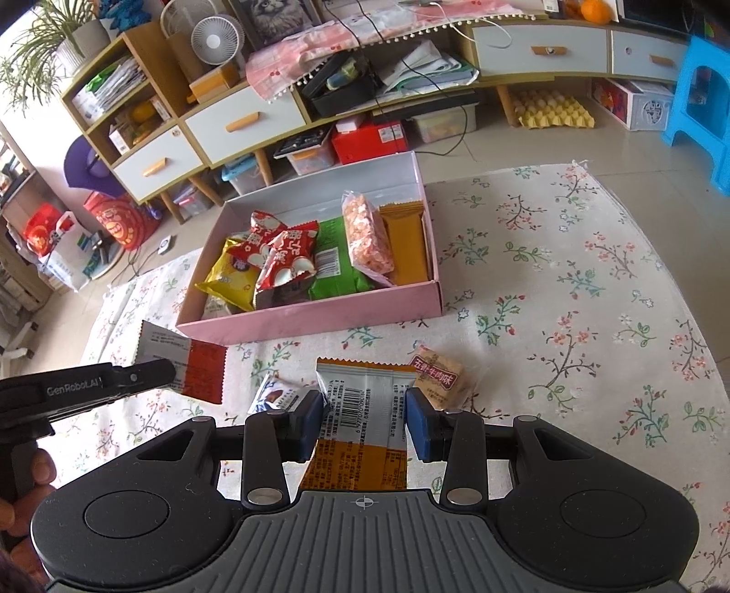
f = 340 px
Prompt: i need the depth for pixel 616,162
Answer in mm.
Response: That's 742 millimeters.

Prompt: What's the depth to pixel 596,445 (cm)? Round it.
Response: It's 18 centimeters away.

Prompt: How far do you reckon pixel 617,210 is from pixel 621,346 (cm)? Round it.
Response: ~16 centimeters

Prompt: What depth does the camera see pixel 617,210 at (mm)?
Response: Depth: 275 millimeters.

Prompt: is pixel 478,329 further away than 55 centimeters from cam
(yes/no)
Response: No

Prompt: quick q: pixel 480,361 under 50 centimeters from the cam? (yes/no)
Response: Yes

